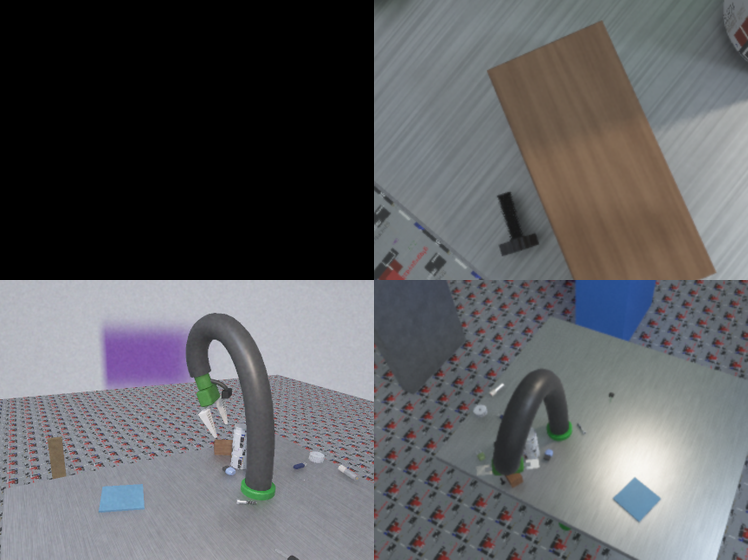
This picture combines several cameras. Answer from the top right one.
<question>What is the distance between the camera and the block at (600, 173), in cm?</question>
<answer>15.1</answer>
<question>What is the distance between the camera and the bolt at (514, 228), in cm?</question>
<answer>18.0</answer>
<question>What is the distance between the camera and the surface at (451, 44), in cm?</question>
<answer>20.2</answer>
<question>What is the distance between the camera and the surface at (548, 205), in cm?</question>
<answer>15.0</answer>
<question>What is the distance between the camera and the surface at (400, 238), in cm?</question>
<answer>112.0</answer>
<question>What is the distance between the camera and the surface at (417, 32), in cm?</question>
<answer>20.4</answer>
